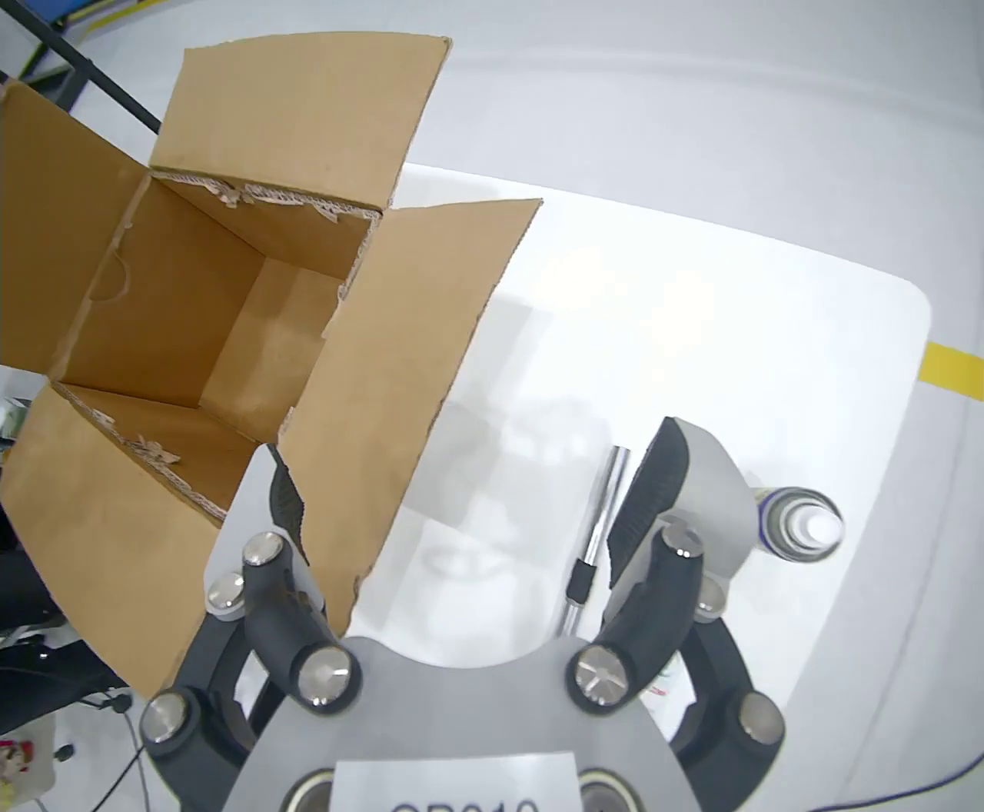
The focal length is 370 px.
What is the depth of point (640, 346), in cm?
34.1
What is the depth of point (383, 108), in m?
0.257
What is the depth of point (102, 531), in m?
0.257
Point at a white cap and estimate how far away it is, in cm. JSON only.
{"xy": [818, 528], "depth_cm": 19.1}
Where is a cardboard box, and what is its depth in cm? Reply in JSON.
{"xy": [193, 297], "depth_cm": 42.7}
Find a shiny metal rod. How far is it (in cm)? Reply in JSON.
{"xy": [610, 477], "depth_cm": 31.9}
